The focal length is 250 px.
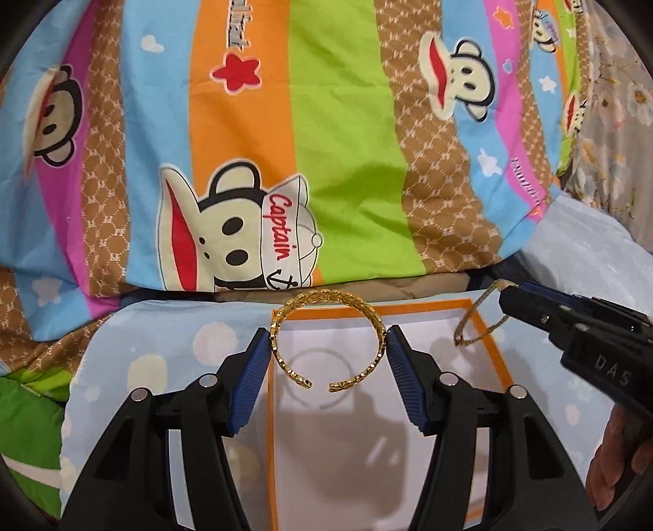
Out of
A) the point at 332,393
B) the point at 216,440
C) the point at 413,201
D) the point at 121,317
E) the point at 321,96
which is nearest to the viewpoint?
the point at 216,440

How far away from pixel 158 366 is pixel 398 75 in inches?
19.52

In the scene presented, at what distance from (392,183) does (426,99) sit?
0.175 m

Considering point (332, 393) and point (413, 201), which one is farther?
point (413, 201)

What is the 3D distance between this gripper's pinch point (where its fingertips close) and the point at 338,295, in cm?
2.3

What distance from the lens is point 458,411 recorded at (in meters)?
0.054

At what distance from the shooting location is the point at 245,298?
12.31 inches

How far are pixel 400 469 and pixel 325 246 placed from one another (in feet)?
0.898

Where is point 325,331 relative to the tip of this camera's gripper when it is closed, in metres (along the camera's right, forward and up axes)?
(-0.001, 0.107, -0.029)

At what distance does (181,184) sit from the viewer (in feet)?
0.773

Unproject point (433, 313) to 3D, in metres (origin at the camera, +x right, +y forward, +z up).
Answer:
(0.113, 0.246, -0.051)

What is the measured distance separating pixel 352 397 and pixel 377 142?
0.995 ft

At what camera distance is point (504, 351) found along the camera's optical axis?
0.718ft

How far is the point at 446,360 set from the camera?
0.216 metres

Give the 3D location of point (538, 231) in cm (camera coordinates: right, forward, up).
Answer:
(40.8, 35.0, 6.4)

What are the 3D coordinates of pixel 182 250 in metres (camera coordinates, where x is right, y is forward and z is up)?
(-0.179, 0.275, 0.018)

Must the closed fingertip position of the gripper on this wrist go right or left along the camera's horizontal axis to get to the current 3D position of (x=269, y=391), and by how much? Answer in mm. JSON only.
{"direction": "left", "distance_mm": 42}

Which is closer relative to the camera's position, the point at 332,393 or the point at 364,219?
the point at 332,393

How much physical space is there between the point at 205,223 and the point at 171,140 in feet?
0.368

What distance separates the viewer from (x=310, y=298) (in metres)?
0.142

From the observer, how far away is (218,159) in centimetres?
25.9

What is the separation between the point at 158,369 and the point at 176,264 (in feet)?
0.454

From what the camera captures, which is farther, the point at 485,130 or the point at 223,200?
the point at 485,130

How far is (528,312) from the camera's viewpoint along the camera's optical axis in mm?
109

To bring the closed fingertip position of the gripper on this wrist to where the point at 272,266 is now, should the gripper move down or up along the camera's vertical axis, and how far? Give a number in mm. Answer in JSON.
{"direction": "up", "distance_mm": 33}

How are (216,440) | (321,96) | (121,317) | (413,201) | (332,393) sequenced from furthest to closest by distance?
(413,201)
(321,96)
(121,317)
(332,393)
(216,440)

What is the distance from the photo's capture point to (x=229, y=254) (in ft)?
0.903
